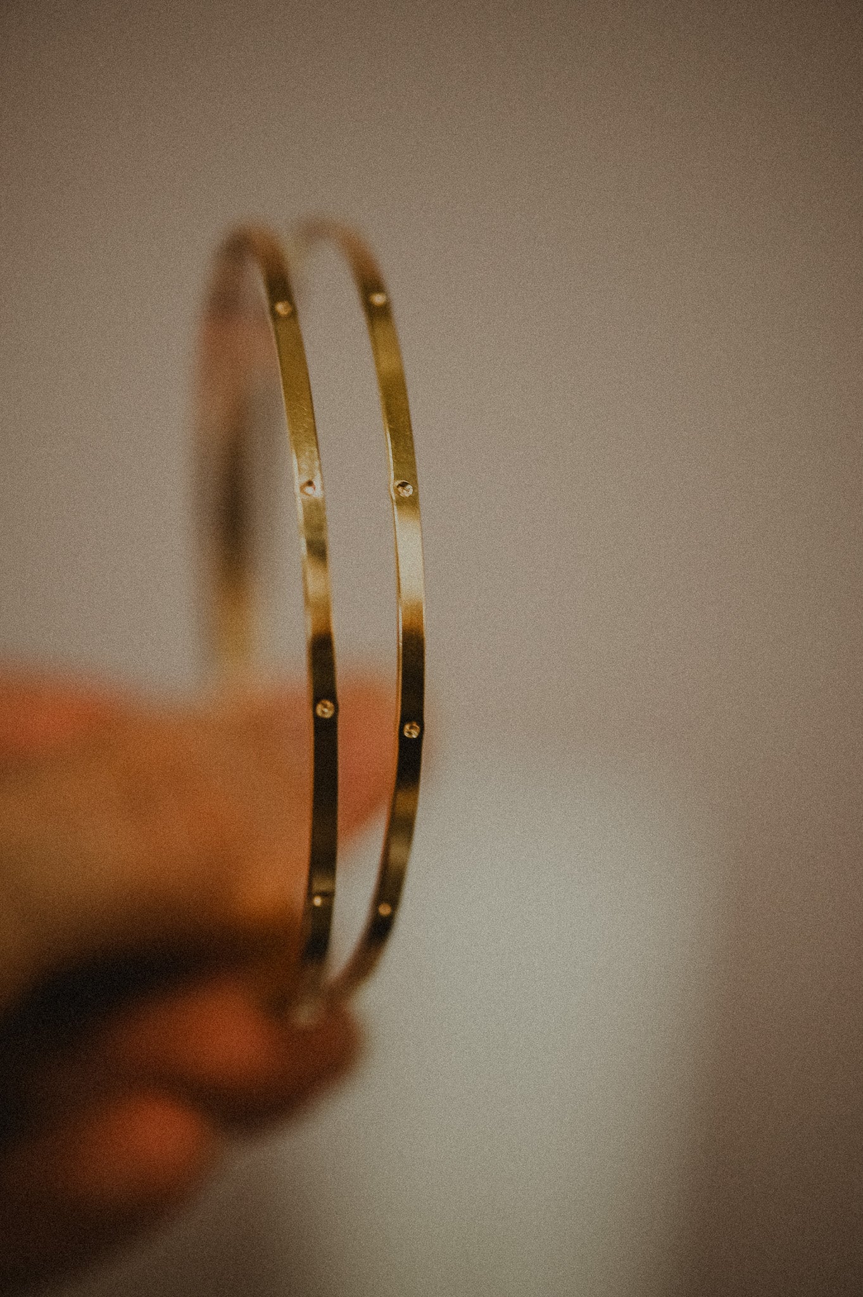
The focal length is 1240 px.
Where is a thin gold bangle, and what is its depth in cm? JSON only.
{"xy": [406, 594], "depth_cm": 9.8}
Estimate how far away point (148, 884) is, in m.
0.116
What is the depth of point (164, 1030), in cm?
12.4
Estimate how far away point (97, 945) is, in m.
0.116
